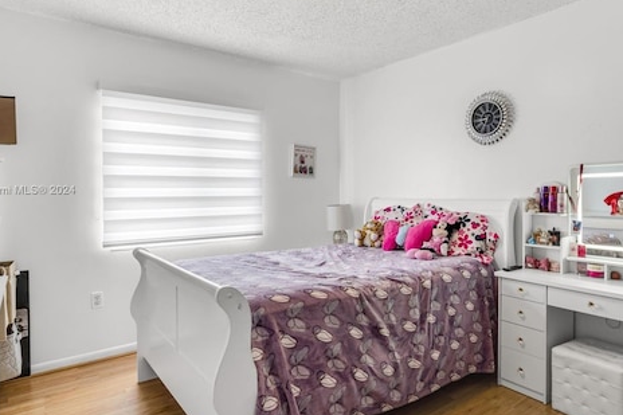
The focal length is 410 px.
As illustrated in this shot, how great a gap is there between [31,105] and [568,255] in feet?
12.4

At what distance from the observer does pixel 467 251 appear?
299 cm

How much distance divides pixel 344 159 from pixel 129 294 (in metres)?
2.56

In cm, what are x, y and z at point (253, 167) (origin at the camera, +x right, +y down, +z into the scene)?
(-56, -39, 402)

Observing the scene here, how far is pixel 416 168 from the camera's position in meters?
3.81

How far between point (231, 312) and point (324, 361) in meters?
0.56

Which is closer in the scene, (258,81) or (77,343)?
(77,343)

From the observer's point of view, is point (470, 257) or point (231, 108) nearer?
point (470, 257)

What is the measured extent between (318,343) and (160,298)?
110 centimetres

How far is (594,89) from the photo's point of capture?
2.55m

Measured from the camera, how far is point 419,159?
378cm

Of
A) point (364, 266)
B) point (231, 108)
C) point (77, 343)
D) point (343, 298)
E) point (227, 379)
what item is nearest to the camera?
point (227, 379)

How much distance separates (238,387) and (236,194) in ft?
7.86

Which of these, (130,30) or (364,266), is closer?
(364,266)

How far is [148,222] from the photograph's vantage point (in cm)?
345

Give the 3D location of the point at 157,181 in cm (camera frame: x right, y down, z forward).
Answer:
(-126, -21, 347)

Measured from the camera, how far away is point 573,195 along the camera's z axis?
2.61m

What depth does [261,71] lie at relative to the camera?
159 inches

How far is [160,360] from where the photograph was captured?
8.26 ft

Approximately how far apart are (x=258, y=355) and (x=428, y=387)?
1.16 meters

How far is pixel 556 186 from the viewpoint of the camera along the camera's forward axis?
8.95ft

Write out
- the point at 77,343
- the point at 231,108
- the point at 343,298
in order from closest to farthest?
the point at 343,298 → the point at 77,343 → the point at 231,108

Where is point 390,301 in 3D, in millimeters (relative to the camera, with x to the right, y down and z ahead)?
(430, 507, 2237)
